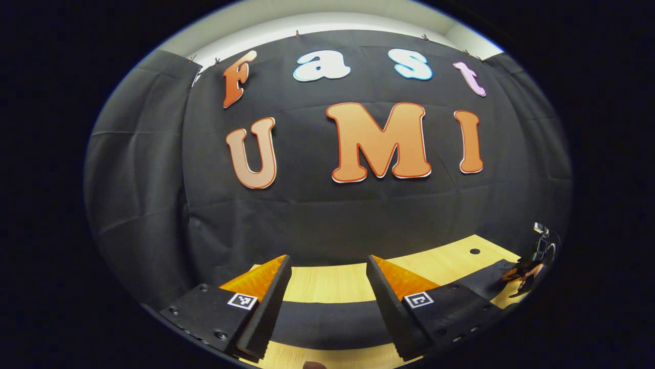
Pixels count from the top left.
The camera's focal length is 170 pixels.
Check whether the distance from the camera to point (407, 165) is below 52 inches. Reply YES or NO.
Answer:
YES
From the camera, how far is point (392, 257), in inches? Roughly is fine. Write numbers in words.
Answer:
twenty-five inches
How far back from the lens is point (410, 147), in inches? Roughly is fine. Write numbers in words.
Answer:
twenty-one inches
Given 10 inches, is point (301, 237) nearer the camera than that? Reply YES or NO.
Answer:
NO
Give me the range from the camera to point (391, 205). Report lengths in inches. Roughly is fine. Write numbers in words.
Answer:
twenty-three inches
